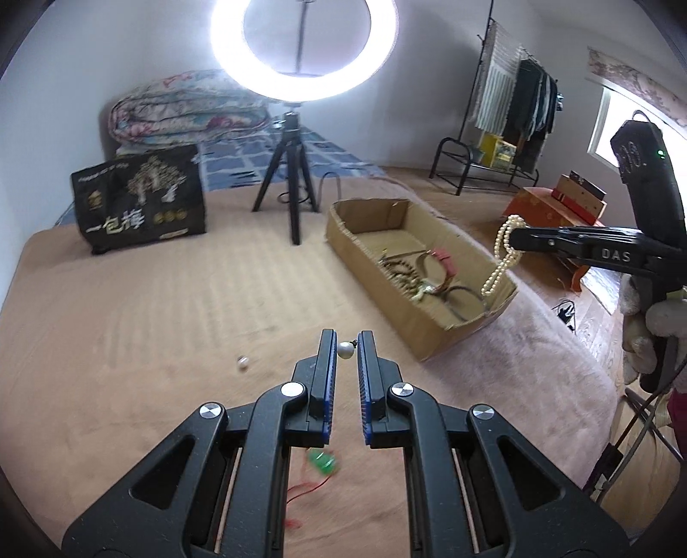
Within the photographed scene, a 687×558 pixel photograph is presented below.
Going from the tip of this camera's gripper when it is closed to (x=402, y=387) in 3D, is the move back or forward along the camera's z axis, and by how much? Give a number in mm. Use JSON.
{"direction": "back", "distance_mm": 53}

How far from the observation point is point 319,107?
147.3 centimetres

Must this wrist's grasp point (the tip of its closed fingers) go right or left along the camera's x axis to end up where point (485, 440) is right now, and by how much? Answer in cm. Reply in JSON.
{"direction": "right", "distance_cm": 3.6}

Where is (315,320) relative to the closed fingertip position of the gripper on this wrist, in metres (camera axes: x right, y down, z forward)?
(-0.033, 0.021, 0.162)

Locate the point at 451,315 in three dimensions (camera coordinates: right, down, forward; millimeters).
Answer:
(140, 58, 323)

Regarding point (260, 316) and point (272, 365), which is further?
point (260, 316)

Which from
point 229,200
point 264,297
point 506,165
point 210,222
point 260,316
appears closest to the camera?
point 260,316

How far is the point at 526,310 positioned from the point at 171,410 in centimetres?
50.2

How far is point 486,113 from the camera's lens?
60.85 inches

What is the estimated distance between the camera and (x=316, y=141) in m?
1.068

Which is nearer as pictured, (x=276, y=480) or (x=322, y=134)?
(x=276, y=480)

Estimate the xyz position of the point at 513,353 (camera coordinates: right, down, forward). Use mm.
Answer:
(228, 111, 292)

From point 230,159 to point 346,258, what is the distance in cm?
62.1

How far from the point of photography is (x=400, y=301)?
26.8 centimetres

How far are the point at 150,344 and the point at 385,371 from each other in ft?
0.856

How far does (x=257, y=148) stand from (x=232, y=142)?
0.491ft

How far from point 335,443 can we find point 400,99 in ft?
6.832

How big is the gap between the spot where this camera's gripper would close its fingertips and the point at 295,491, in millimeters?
144

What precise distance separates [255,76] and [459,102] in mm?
2280

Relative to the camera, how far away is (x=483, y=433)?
0.053m

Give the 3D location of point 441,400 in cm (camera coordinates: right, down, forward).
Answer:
(9.9, 13.3, 23.4)

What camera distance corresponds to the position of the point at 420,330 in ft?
0.829

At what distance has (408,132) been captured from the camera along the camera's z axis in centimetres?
187.0

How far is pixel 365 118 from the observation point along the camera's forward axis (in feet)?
5.443

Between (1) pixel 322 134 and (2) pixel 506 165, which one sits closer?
(1) pixel 322 134

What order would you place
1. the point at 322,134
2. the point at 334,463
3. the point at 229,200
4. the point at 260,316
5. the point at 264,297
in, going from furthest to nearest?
the point at 322,134 > the point at 229,200 > the point at 264,297 > the point at 260,316 > the point at 334,463

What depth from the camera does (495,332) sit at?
0.318 metres
